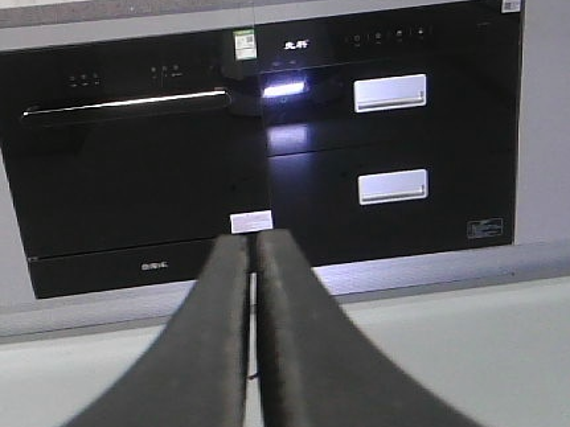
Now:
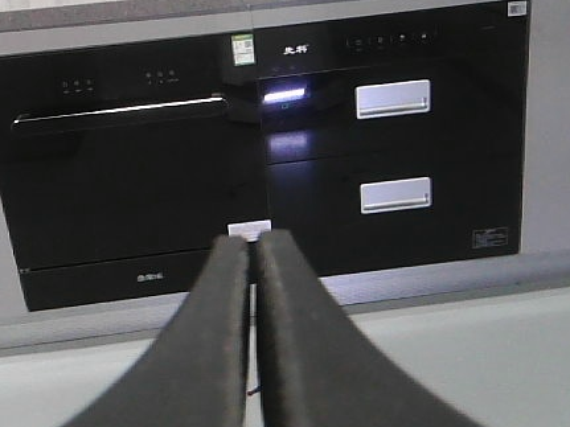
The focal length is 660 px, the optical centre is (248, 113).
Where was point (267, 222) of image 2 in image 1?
[268, 213]
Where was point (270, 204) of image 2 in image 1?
[271, 194]
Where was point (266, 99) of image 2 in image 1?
[267, 93]
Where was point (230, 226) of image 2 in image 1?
[233, 216]
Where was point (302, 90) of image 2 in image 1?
[301, 84]
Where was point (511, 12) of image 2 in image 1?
[505, 9]
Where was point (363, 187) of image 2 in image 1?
[361, 178]
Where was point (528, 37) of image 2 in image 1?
[521, 33]
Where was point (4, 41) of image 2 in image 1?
[14, 36]
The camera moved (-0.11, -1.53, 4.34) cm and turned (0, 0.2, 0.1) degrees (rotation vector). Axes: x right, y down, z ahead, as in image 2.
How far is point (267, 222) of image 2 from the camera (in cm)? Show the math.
Same point in image 1: (268, 213)
Lens distortion: small
With the camera's turn undone = (268, 213) rotated by (0, -0.2, -0.1) degrees = (266, 213)
Disparity in y = 213 - 222 = -9 px, too small to triangulate
Depth ≈ 152.1 cm
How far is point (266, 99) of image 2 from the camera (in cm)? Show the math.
Same point in image 1: (267, 93)
Lens distortion: small
With the camera's turn undone = (267, 93) rotated by (0, -0.2, -0.1) degrees = (265, 93)
Disparity in y = 93 - 99 = -6 px, too small to triangulate
Depth ≈ 142.2 cm
